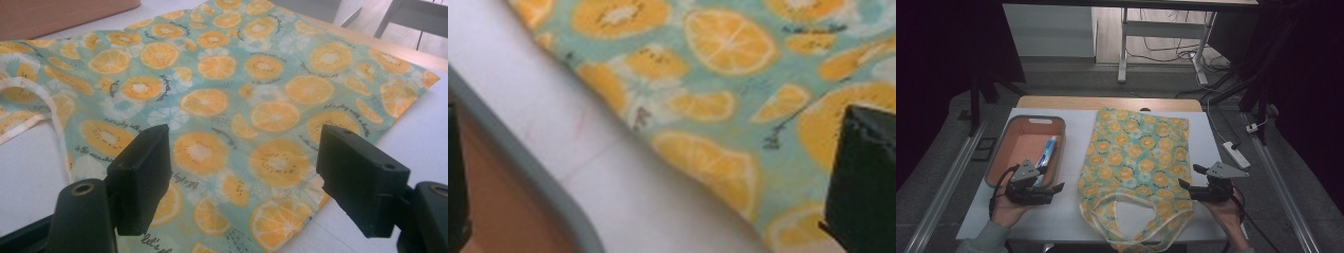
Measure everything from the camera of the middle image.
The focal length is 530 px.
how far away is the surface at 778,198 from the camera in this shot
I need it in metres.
0.186 metres
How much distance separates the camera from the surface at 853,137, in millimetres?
104 millimetres
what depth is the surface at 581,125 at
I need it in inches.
9.2 inches
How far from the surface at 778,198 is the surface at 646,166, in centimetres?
6.1 centimetres
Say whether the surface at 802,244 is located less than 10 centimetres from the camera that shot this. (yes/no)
no
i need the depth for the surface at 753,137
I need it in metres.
0.208 metres
